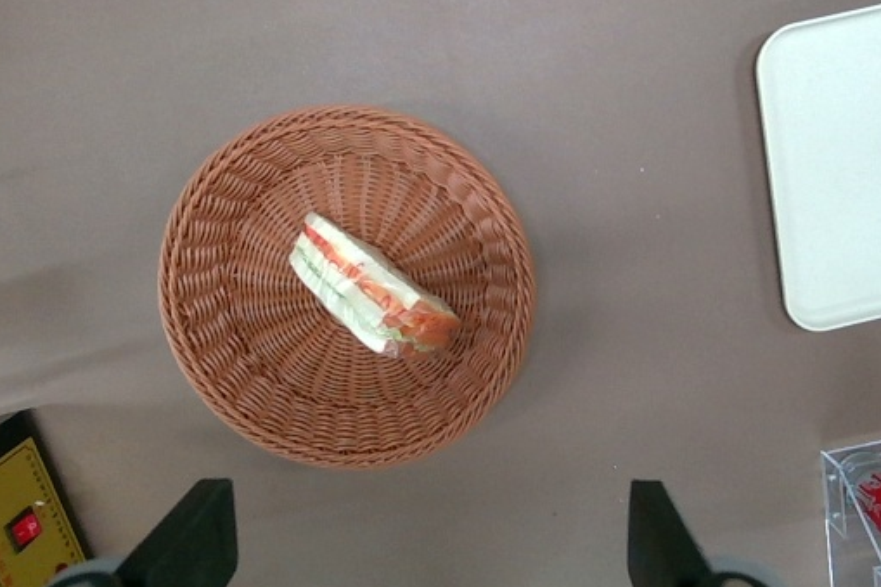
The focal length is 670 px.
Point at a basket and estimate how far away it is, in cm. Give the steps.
Location: (225, 354)
Edge pixels: (158, 287), (535, 287)
Apparent size = 535 - 158 = 377 px
True size ≈ 29.4 cm
Distance from the camera = focal length * true size / apparent size = 670 * 29.4 / 377 = 52.2 cm
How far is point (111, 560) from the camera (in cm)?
62.6
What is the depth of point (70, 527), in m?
0.60
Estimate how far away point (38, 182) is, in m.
0.55
